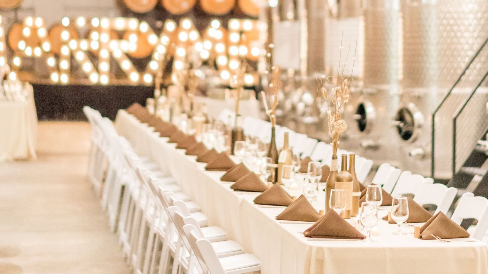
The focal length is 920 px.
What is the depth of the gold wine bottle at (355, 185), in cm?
430.9
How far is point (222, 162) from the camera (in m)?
5.859
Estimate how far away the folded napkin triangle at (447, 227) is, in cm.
374.8
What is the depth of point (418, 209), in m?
4.102
